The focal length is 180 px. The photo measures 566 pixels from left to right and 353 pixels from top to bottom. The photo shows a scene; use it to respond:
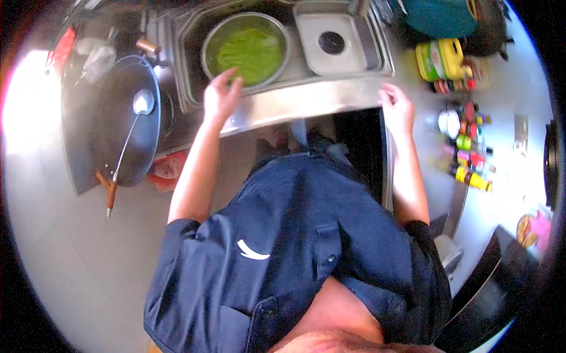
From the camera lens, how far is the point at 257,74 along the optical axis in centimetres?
66.2

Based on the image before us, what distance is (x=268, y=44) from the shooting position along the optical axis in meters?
0.63

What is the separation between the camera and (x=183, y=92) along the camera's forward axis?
0.52m

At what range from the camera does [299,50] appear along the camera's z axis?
58.3 centimetres

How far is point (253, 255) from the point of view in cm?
17.6

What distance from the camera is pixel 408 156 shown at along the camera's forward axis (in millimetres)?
343

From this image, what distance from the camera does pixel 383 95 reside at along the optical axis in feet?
1.19

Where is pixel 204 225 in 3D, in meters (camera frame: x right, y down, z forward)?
(-0.103, 0.082, 0.220)

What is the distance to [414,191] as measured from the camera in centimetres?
33.0

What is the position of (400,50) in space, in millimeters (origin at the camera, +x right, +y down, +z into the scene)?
(435, -421, 451)

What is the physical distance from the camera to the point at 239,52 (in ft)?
2.10
